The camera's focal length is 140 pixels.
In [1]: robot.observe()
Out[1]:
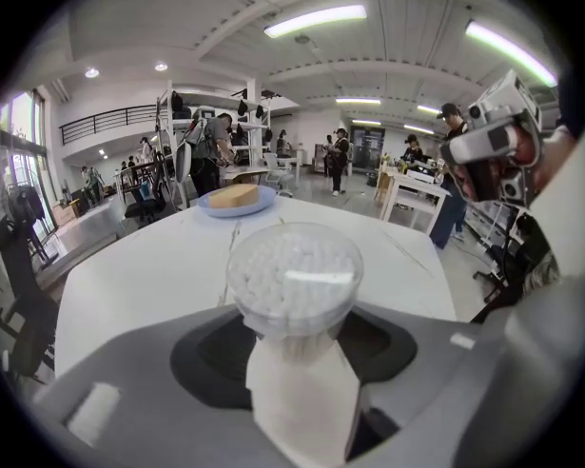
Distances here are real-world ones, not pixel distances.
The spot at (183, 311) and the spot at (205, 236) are 179 millimeters apart.
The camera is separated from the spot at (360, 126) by 5225 millimeters.
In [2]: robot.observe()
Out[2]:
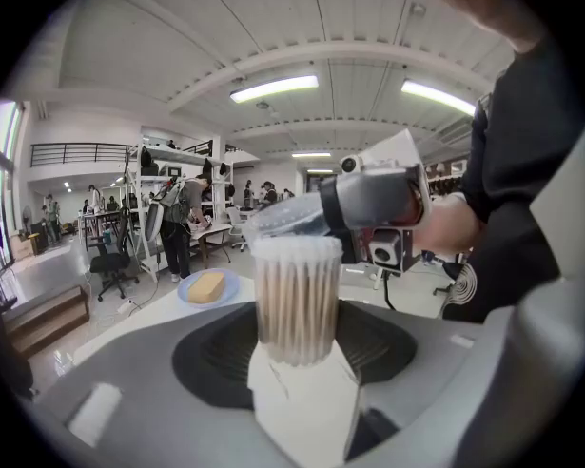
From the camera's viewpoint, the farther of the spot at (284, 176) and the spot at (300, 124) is the spot at (284, 176).
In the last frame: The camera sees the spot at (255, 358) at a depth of 280 millimeters.
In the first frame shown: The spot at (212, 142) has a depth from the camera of 1306 millimeters.
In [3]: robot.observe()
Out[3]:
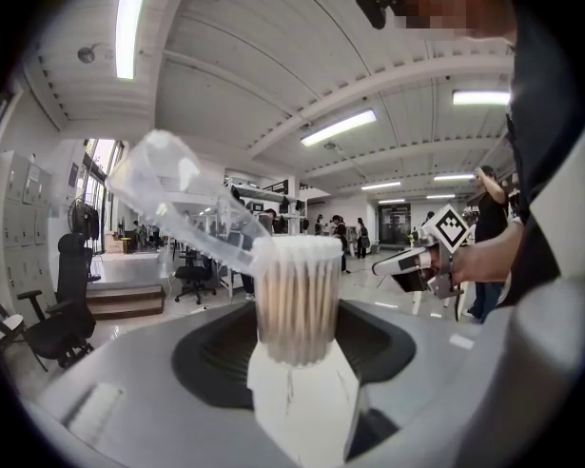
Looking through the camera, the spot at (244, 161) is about 2961 millimeters away.
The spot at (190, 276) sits 1862 millimeters from the camera.
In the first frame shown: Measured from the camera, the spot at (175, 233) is 294 millimeters away.
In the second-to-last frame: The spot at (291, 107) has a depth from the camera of 2242 millimeters.
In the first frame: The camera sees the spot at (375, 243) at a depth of 281 millimeters.
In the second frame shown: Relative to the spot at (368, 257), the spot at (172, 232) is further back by 1173 millimeters.
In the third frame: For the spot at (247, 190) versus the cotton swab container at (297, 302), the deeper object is the spot at (247, 190).
